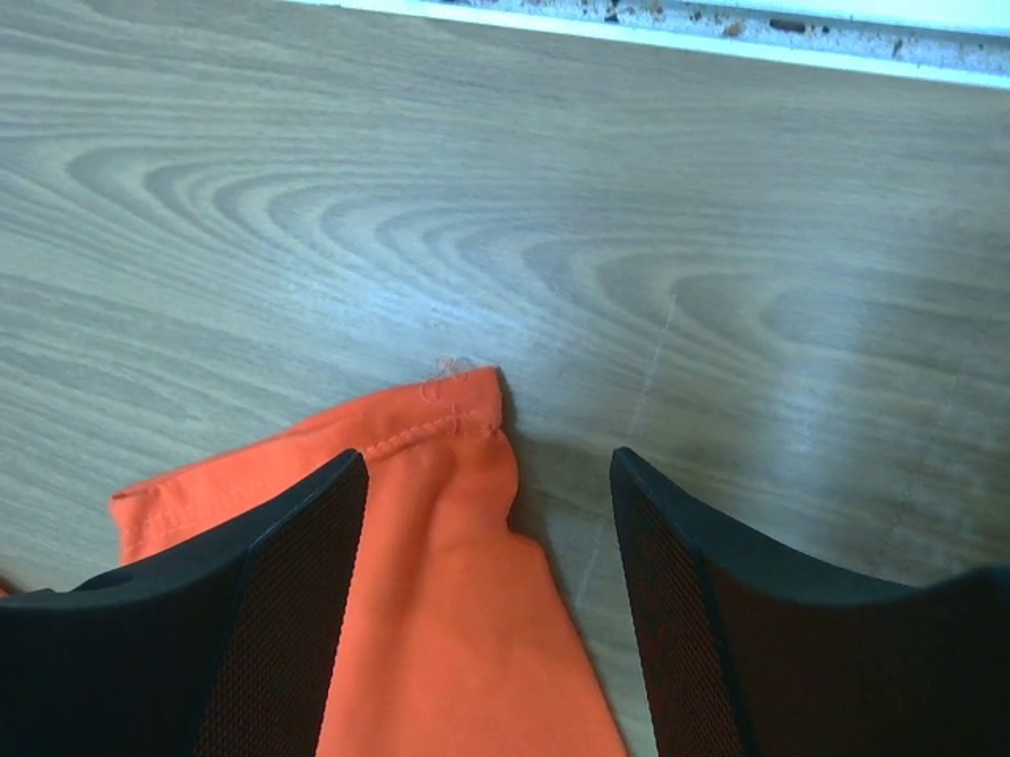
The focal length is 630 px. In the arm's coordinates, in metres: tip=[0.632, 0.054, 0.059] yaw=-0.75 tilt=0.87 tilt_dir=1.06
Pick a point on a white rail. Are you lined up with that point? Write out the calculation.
White rail: at (710, 38)
Going straight down, the gripper lands at: (519, 446)
Gap right in the picture ≈ 0.053 m
Gap up in the picture ≈ 0.105 m
Picture right, in the arm's axes = (cos(yaw), sin(yaw)) = (cos(-0.75), sin(-0.75)) = (0.732, -0.682)
Picture up, in the arm's axes = (-sin(yaw), cos(yaw)) = (0.682, 0.732)
Move = gap right × picture right + gap up × picture up = 0.053 × (0.732, -0.682) + 0.105 × (0.682, 0.732) = (0.110, 0.041) m
New position = tip + move = (0.632, 0.054) + (0.110, 0.041) = (0.742, 0.095) m
Length of the move = √(0.110² + 0.041²) = 0.117 m
Lined up (within 0.02 m)? 0.117 ≥ 0.02, so no
